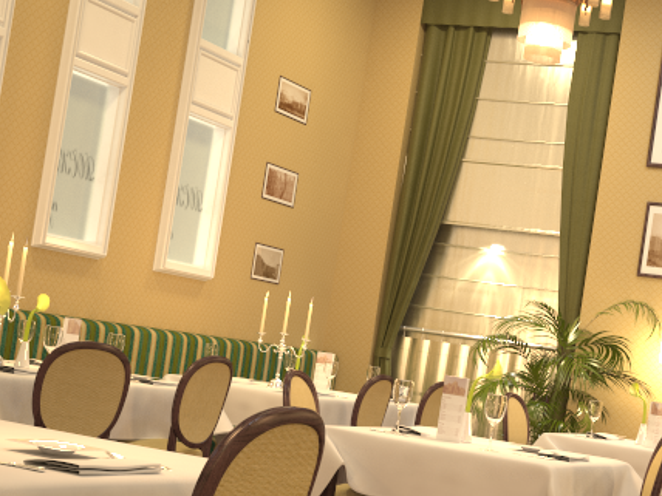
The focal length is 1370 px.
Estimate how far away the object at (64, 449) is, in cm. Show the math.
Edges: (9, 448), (106, 454)
True size ≈ 21.5 cm
Apparent size = √((106 - 9)² + (454 - 448)²) = 97 px
Distance from the camera = focal length × true size / apparent size = 1370 × 21.5 / 97 = 303.7 cm
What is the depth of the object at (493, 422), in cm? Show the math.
Edges: (500, 391), (488, 446)
True size ≈ 22.6 cm
Apparent size = √((500 - 488)² + (446 - 391)²) = 56 px
Distance from the camera = focal length × true size / apparent size = 1370 × 22.6 / 56 = 552.9 cm
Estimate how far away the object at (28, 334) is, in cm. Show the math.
Edges: (42, 293), (16, 368)
True size ≈ 38.9 cm
Apparent size = √((42 - 16)² + (368 - 293)²) = 79 px
Distance from the camera = focal length × true size / apparent size = 1370 × 38.9 / 79 = 674.6 cm
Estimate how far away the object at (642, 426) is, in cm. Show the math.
Edges: (645, 392), (639, 444)
True size ≈ 32.2 cm
Apparent size = √((645 - 639)² + (444 - 392)²) = 52 px
Distance from the camera = focal length × true size / apparent size = 1370 × 32.2 / 52 = 848.3 cm
